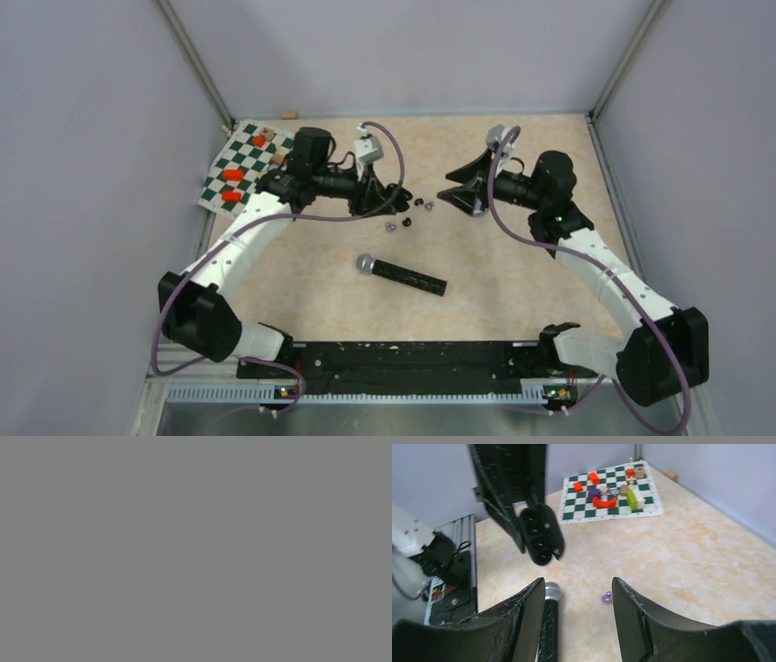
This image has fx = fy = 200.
distance camera to the microphone seen at column 551, row 594 (centimeters): 42.6
the microphone seen at column 551, row 594 side relative to gripper (left/right): left
